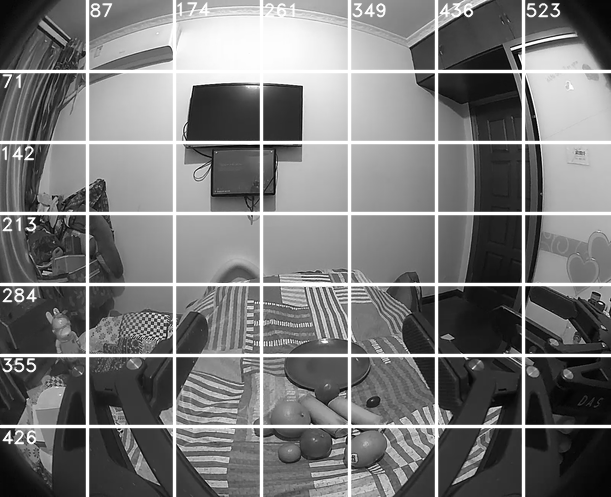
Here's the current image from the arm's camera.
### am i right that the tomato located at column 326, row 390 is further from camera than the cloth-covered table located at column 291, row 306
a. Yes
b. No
b. No

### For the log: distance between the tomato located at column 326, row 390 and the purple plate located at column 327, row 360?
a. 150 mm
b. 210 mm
a. 150 mm

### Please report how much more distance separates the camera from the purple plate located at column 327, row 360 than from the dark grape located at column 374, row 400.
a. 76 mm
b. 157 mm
b. 157 mm

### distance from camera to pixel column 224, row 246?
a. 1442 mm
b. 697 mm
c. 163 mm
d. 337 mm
a. 1442 mm

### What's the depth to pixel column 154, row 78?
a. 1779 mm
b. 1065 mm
b. 1065 mm

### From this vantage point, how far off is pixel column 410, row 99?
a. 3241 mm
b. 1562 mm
b. 1562 mm

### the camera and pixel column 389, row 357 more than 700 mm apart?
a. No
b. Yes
a. No

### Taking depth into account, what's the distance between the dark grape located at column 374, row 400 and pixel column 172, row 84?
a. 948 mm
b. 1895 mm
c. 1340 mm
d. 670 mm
b. 1895 mm

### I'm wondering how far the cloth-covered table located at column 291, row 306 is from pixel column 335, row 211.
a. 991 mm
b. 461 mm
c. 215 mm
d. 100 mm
a. 991 mm

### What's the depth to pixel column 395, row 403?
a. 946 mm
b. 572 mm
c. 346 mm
c. 346 mm

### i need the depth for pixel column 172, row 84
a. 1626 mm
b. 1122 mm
b. 1122 mm

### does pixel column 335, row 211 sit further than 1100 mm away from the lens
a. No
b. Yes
b. Yes

